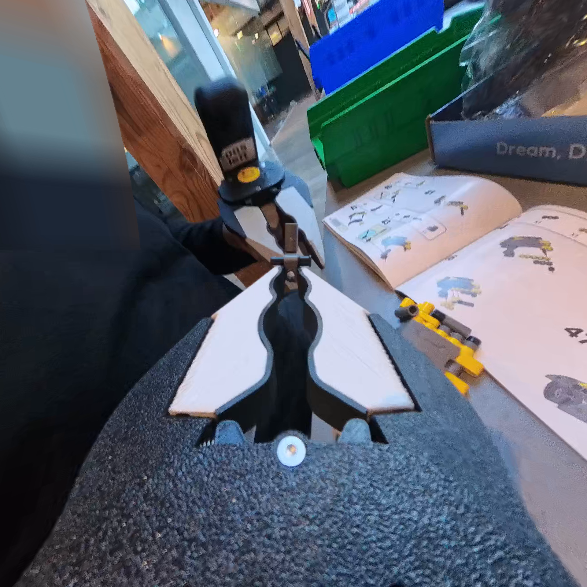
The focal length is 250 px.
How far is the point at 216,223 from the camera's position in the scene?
361 millimetres

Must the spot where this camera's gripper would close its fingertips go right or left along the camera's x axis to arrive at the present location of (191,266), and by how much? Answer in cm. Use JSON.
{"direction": "left", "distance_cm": 13.1}

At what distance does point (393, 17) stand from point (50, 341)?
0.80 metres

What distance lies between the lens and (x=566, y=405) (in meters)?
0.12

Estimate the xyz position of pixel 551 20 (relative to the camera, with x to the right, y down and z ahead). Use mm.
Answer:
(201, -213, 192)

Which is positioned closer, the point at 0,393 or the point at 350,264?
the point at 0,393

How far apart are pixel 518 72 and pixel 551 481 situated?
312 millimetres

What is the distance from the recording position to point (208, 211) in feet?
2.69

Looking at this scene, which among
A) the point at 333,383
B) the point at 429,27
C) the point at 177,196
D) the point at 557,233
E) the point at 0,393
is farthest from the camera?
the point at 177,196

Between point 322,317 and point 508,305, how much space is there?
144 mm

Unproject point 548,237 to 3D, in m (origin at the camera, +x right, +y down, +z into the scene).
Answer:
(0.178, -0.039, 0.172)

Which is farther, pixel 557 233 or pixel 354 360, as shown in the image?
pixel 557 233

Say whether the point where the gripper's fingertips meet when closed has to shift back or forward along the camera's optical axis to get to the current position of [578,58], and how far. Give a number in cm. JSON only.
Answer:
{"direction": "forward", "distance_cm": 4.4}

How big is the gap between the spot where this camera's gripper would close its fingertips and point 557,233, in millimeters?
186

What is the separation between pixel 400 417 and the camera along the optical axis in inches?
2.45

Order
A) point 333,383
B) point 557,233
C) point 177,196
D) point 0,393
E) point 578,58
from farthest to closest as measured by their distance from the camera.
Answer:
point 177,196 → point 578,58 → point 557,233 → point 0,393 → point 333,383

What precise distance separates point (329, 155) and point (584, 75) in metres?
0.25

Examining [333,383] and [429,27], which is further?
[429,27]

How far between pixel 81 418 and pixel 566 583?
0.22 metres

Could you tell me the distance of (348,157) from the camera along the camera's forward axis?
1.206 feet

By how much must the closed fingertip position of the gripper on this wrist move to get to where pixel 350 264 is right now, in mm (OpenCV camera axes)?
(65, -18, 123)

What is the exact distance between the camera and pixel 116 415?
2.47 inches

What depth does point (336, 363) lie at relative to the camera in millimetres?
76

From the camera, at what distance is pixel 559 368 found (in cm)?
13.3

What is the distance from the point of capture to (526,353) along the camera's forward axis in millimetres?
143

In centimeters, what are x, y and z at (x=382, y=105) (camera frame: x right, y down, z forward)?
(11.7, -24.7, 32.3)

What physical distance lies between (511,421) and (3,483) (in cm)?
27.2
